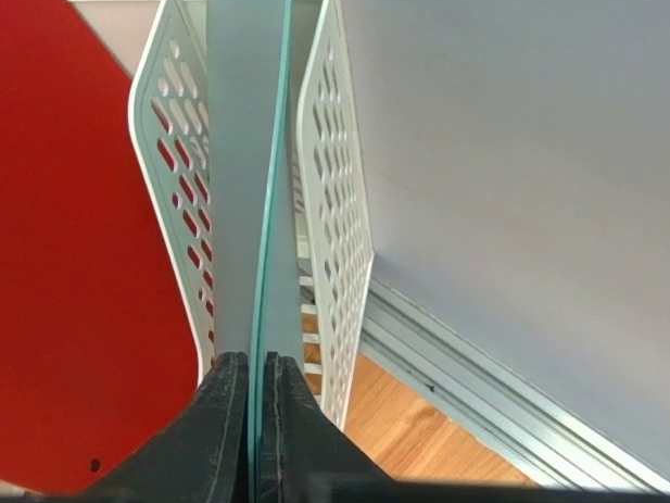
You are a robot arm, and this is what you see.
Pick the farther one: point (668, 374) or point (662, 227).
point (668, 374)
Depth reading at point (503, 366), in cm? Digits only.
52.6
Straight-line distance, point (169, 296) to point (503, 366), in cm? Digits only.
24.9
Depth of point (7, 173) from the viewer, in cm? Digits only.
32.7
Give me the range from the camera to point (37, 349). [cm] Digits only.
34.9
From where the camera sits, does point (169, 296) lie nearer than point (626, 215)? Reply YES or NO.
NO
